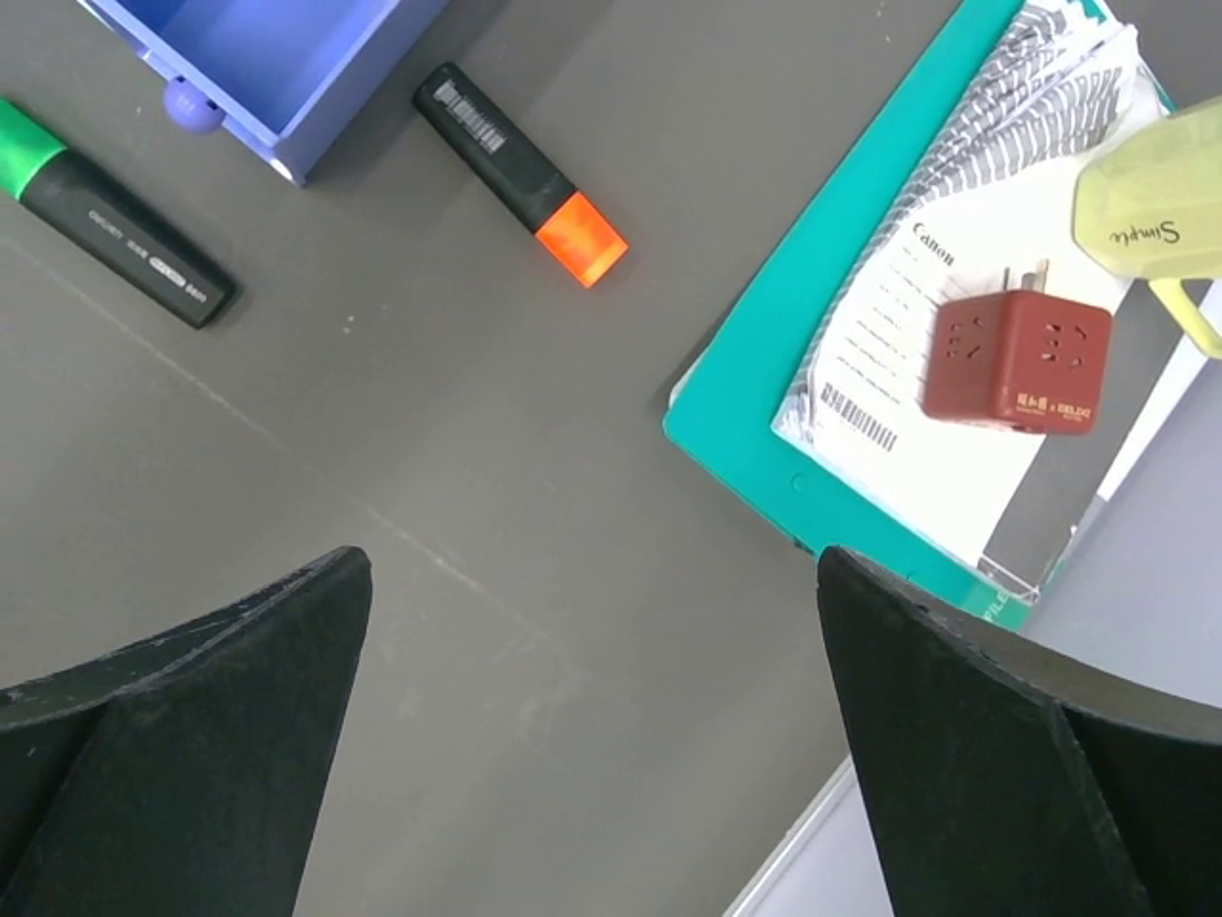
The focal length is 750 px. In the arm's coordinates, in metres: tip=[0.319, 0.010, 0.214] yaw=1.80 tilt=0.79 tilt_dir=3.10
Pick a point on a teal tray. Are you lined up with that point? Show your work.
Teal tray: pixel (747, 417)
Where the gripper would land, going straight down: (482, 457)
Error right in the image ≈ 0.122 m
Error up in the image ≈ 0.019 m
Image right, in the arm's axes = (cos(yaw), sin(yaw)) = (cos(1.80), sin(1.80)) = (-0.227, 0.974)
Image up, in the arm's axes = (-sin(yaw), cos(yaw)) = (-0.974, -0.227)
Move = error right * image right + error up * image up = 0.122 * (-0.227, 0.974) + 0.019 * (-0.974, -0.227) = (-0.046, 0.115) m
Goal = tip + move = (0.319, 0.010) + (-0.046, 0.115) = (0.273, 0.125) m
Length of the move = sqrt((-0.046)^2 + 0.115^2) = 0.124 m
Lined up (within 0.02 m)? 0.124 >= 0.02, so no
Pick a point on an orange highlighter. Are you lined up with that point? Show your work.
Orange highlighter: pixel (522, 172)
Where the gripper would land, going straight down: (482, 457)
Error right in the image ≈ 0.016 m
Error up in the image ≈ 0.122 m
Image right, in the arm's axes = (cos(yaw), sin(yaw)) = (cos(1.80), sin(1.80)) = (-0.227, 0.974)
Image up, in the arm's axes = (-sin(yaw), cos(yaw)) = (-0.974, -0.227)
Move = error right * image right + error up * image up = 0.016 * (-0.227, 0.974) + 0.122 * (-0.974, -0.227) = (-0.122, -0.012) m
Goal = tip + move = (0.319, 0.010) + (-0.122, -0.012) = (0.197, -0.002) m
Length of the move = sqrt((-0.122)^2 + (-0.012)^2) = 0.123 m
Lined up (within 0.02 m)? 0.123 >= 0.02, so no
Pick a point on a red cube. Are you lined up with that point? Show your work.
Red cube: pixel (1018, 360)
Where the gripper would land, going straight down: (482, 457)
Error right in the image ≈ 0.219 m
Error up in the image ≈ 0.045 m
Image right, in the arm's axes = (cos(yaw), sin(yaw)) = (cos(1.80), sin(1.80)) = (-0.227, 0.974)
Image up, in the arm's axes = (-sin(yaw), cos(yaw)) = (-0.974, -0.227)
Move = error right * image right + error up * image up = 0.219 * (-0.227, 0.974) + 0.045 * (-0.974, -0.227) = (-0.094, 0.203) m
Goal = tip + move = (0.319, 0.010) + (-0.094, 0.203) = (0.225, 0.213) m
Length of the move = sqrt((-0.094)^2 + 0.203^2) = 0.224 m
Lined up (within 0.02 m)? 0.224 >= 0.02, so no
